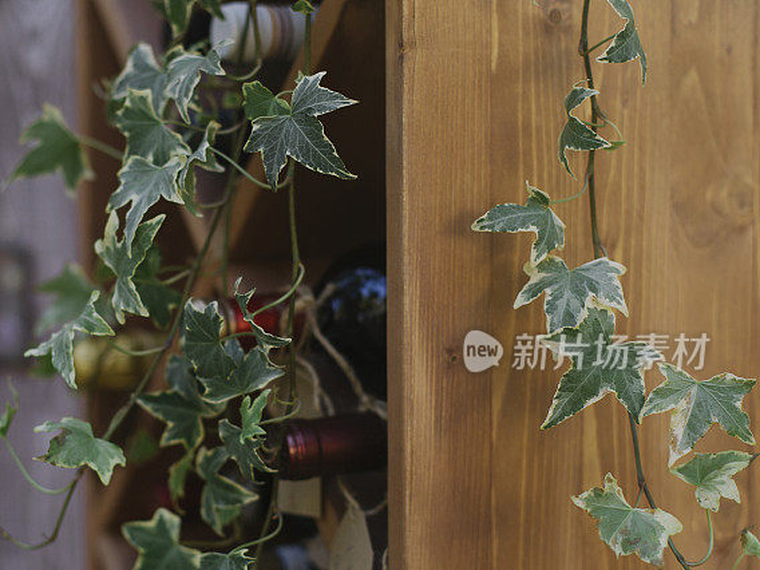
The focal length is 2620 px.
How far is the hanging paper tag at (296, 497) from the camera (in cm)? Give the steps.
Edges: (277, 499), (321, 499)
Actual span ≈ 2.2 cm
Apparent span = 321 − 277 = 44 px
Distance from the camera = focal length × actual span / apparent span = 2620 × 2.2 / 44 = 131.0 cm
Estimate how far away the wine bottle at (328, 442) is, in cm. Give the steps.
Edges: (268, 442), (387, 428)
Actual span ≈ 5.7 cm
Apparent span = √((387 − 268)² + (442 − 428)²) = 120 px
Distance from the camera = focal length × actual span / apparent span = 2620 × 5.7 / 120 = 124.5 cm
